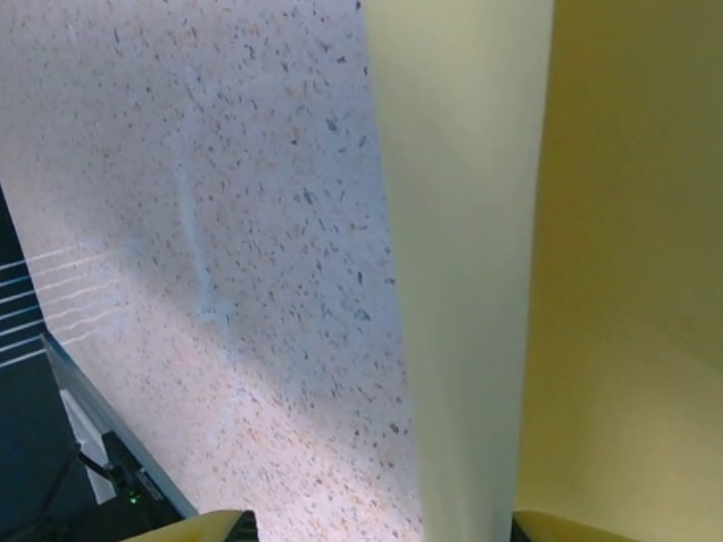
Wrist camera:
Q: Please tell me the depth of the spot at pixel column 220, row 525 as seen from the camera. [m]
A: 0.080 m
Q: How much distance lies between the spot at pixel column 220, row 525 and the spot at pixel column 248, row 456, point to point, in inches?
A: 9.0 in
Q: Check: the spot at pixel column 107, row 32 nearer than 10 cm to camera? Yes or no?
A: No
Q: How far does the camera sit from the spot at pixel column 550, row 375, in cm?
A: 12.9 cm
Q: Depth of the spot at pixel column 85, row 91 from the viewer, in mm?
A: 316 mm
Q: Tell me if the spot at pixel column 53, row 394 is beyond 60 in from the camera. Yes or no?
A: No
